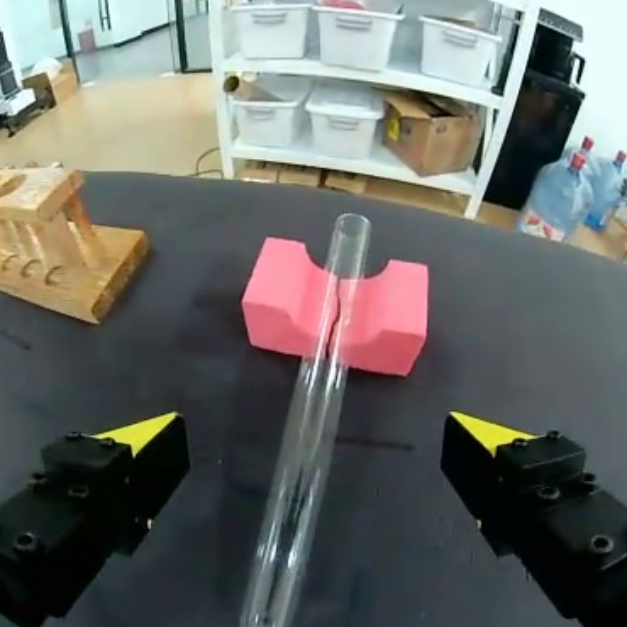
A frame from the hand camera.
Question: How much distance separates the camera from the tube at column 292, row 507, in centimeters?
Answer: Somewhere near 13.1 cm.

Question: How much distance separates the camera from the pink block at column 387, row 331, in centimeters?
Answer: Somewhere near 14.9 cm.

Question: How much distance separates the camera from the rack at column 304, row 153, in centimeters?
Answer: Somewhere near 145.3 cm.

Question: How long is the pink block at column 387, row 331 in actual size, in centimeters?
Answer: I make the pink block at column 387, row 331 about 5.4 cm.

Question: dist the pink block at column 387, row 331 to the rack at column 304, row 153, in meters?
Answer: 1.446 m

